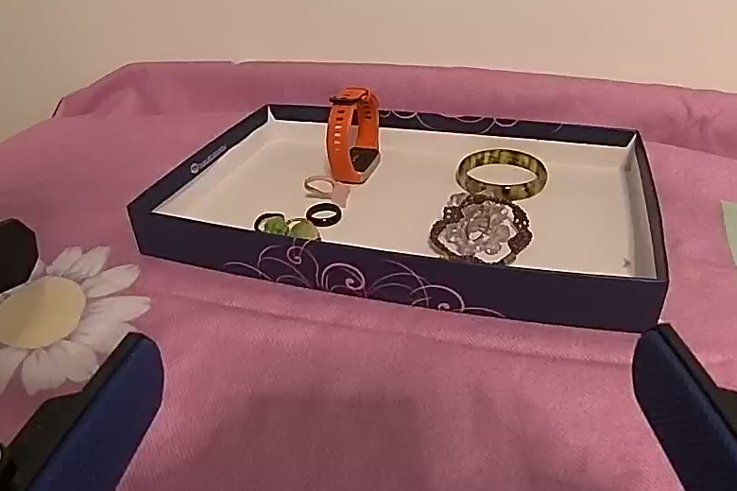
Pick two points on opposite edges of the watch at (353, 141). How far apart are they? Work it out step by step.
Actual size: about 6.5 cm
Edge pixels: (353, 87), (353, 183)
Size in the image = 183 - 87 = 96 px
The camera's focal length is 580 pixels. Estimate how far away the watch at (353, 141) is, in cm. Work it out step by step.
Depth = focal length * actual size / size in the image = 580 * 6.5 / 96 = 39.3 cm
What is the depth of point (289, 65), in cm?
54.6
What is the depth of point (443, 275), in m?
0.269
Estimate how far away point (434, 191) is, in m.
0.387
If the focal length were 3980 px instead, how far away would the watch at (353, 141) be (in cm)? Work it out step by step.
Depth = focal length * actual size / size in the image = 3980 * 6.5 / 96 = 269.5 cm
